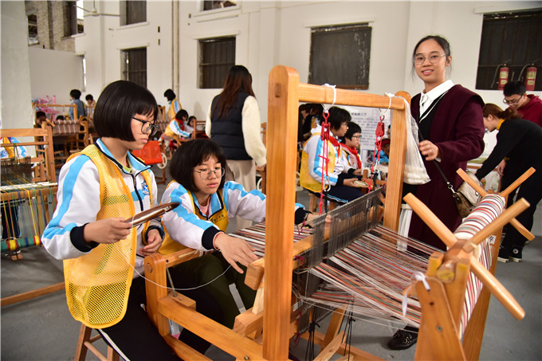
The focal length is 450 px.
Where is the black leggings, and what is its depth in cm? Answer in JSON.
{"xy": [145, 331], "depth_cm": 159.9}
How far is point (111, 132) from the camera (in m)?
1.630
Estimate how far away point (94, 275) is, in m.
1.573
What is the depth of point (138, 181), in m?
1.755
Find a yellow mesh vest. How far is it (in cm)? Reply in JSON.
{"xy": [105, 260], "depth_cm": 159.0}
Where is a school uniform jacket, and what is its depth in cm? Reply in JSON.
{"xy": [217, 213], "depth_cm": 202.3}
